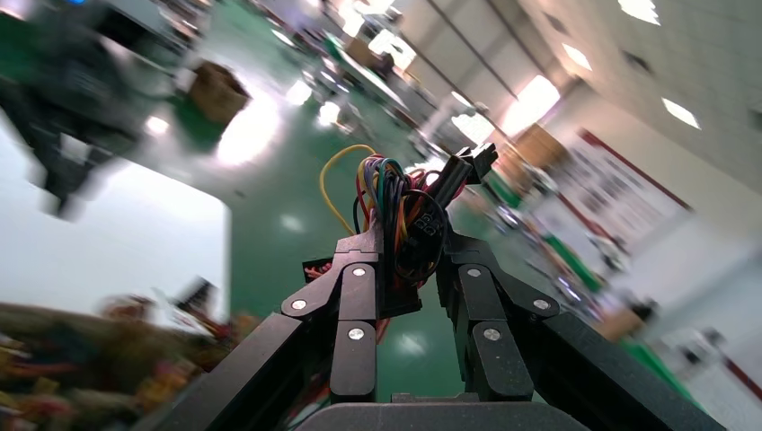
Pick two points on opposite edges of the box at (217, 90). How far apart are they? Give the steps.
Physical size ≈ 39.7 cm
Edges: (199, 109), (233, 75)
Size in the image = √((233 - 199)² + (109 - 75)²) = 48 px
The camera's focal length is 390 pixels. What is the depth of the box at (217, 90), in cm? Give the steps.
Distance from the camera = focal length · physical size / size in the image = 390 · 39.7 / 48 = 322.6 cm
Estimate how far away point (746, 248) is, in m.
5.107
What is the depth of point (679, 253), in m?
5.561
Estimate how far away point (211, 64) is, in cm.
312.3
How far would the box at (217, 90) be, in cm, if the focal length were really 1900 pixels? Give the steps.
Distance from the camera = focal length · physical size / size in the image = 1900 · 39.7 / 48 = 1571.5 cm
